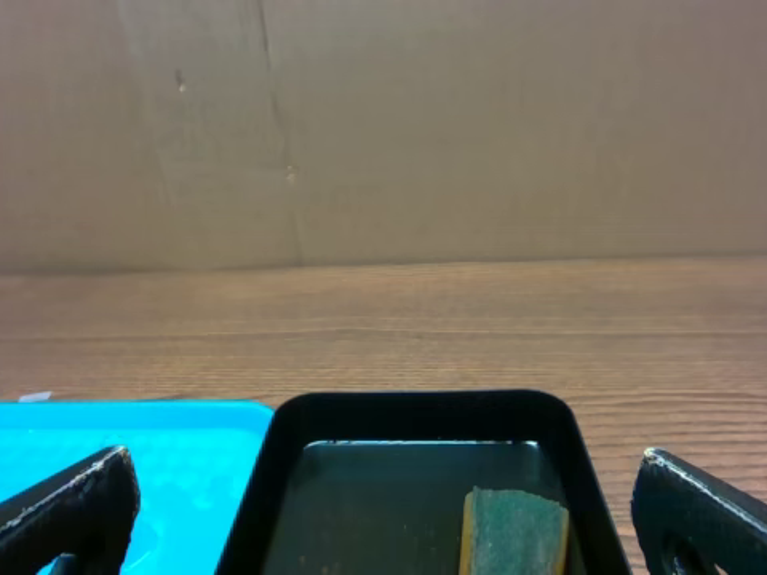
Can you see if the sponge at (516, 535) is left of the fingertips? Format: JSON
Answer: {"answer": false}
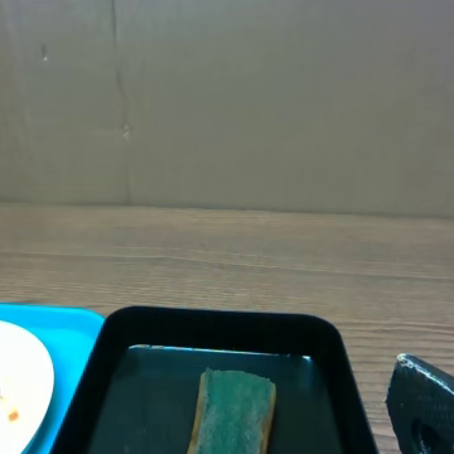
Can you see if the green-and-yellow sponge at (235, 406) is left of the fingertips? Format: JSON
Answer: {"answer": false}
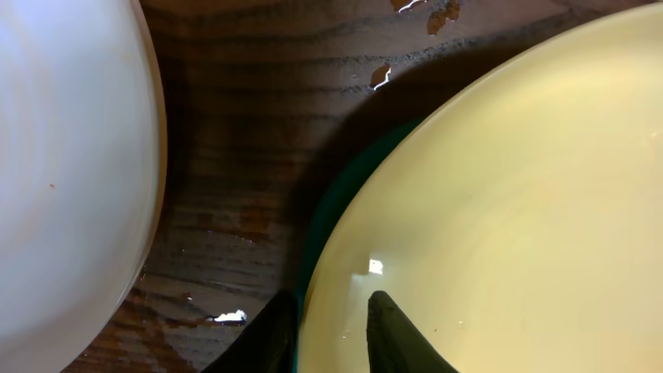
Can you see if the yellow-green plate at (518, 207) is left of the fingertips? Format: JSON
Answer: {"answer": false}
